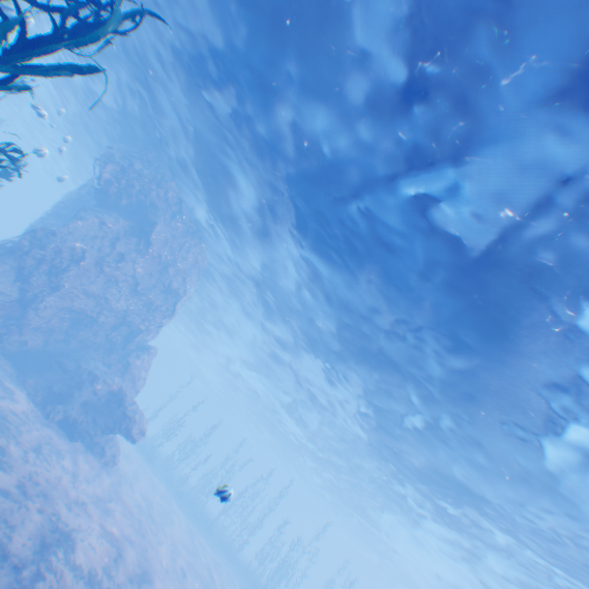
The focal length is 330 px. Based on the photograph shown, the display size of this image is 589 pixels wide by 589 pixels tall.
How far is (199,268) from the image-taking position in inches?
966

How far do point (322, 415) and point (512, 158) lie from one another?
24517 mm

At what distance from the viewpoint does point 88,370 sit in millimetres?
17224

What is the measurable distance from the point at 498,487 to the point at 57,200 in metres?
78.6

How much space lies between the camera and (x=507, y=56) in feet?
22.0

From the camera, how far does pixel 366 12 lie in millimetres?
8041

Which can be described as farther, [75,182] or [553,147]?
[75,182]

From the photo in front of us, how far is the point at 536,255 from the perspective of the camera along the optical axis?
845 centimetres

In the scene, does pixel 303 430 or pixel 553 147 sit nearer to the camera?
pixel 553 147

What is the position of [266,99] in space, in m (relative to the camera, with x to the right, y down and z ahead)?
(-0.98, -6.83, 11.84)

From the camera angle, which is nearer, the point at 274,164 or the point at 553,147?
the point at 553,147

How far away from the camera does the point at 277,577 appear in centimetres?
2759

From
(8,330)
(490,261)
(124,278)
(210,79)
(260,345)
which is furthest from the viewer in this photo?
(260,345)

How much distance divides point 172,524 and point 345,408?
13351mm

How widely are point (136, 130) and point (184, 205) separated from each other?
16.8 ft

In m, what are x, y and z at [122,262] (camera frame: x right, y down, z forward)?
(-9.94, -1.84, 19.20)

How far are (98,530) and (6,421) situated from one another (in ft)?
16.1

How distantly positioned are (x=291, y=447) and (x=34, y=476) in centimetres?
3984

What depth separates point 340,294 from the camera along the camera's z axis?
15618 millimetres

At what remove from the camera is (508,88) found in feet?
22.9

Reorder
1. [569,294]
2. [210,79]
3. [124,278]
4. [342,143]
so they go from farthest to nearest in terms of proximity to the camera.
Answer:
[124,278] → [210,79] → [342,143] → [569,294]

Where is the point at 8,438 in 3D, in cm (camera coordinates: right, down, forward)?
(-925, 467, 1059)

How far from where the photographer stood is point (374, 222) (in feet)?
38.0
